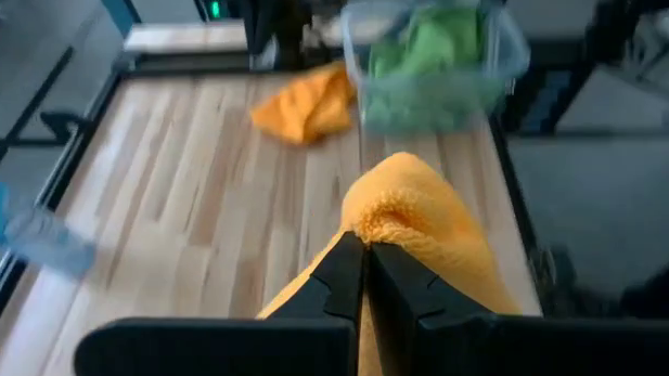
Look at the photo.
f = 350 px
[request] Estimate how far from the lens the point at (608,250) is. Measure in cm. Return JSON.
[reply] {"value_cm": 135.0}
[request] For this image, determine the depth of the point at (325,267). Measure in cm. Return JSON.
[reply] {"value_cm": 7.9}
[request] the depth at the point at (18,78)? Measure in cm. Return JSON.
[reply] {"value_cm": 216.6}
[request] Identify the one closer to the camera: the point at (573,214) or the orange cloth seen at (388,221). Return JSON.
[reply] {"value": "orange cloth seen at (388,221)"}
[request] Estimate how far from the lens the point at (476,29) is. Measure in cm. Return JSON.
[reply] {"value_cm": 57.0}
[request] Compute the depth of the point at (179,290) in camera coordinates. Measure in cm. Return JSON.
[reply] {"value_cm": 48.7}
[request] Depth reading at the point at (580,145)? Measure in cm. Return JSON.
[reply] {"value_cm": 162.5}
